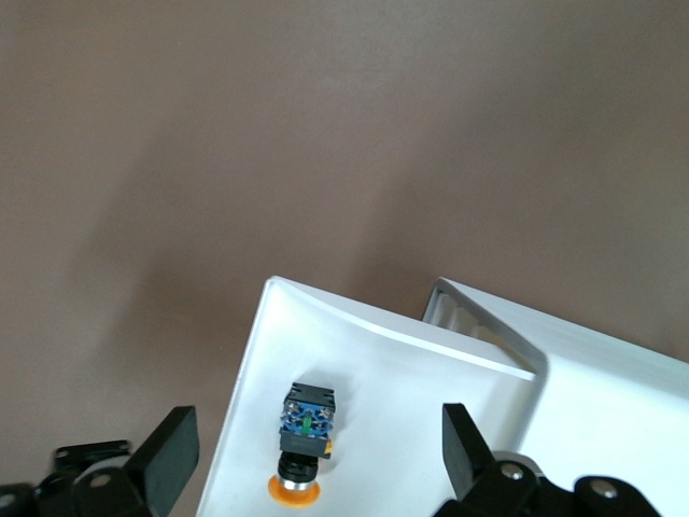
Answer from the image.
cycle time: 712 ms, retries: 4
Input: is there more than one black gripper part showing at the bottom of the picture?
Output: yes, there are two
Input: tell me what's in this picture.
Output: a robot's black gripper is over a white container holding a small device with an orange end, with a plain brown surface behind it.
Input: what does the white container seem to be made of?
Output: it looks like smooth, glossy plastic.
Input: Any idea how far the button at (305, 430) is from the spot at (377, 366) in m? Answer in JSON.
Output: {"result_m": 0.06}
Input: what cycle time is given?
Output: the cycle time is 712 ms.
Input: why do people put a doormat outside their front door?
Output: so people can wipe their shoes and keep dirt out of the house.
